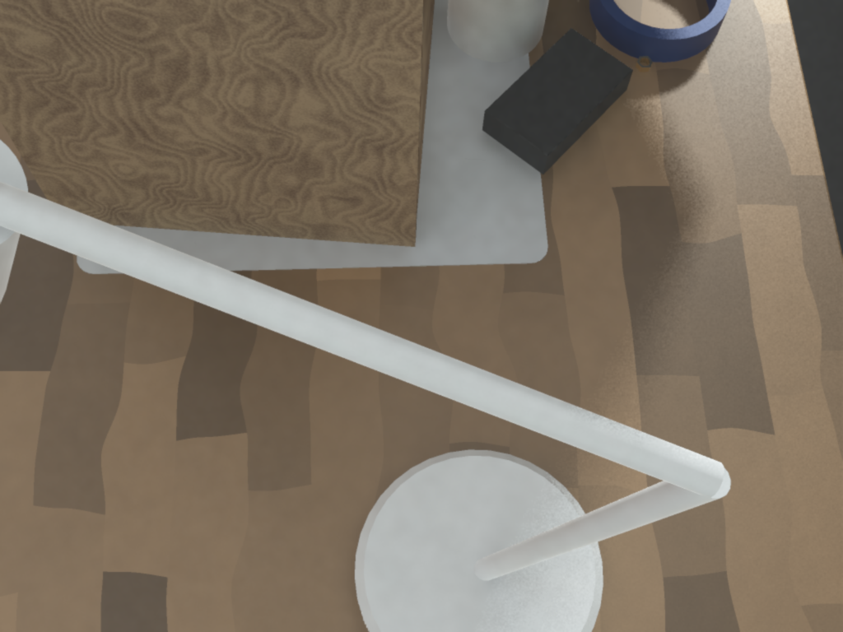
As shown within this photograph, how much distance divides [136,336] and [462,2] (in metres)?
0.297

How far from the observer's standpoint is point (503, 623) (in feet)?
1.765

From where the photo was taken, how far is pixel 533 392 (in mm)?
319

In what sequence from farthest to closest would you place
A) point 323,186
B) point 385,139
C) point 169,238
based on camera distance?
point 169,238, point 323,186, point 385,139

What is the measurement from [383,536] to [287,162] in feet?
0.691

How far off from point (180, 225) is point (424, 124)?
0.172 metres

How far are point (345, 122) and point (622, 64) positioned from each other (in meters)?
0.238

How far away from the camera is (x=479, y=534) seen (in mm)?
557

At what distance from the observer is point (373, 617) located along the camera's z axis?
0.538m

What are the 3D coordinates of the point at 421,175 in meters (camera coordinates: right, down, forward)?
(0.000, -0.091, 0.670)

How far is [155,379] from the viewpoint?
0.609 metres

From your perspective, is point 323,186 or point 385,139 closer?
point 385,139

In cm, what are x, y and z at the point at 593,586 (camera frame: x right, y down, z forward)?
(9.1, 14.3, 54.7)

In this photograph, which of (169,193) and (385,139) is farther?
(169,193)

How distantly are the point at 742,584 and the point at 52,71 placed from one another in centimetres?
45.1

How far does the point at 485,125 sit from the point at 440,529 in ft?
0.887

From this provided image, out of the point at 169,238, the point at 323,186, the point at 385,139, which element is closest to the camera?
the point at 385,139

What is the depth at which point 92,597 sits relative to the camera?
556 millimetres

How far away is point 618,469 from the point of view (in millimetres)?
592

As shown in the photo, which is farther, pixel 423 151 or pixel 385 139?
pixel 423 151

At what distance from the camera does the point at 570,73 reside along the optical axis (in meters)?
0.678

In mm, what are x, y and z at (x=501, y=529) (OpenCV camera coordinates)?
(43, 115, 558)

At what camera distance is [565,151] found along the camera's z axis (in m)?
0.678
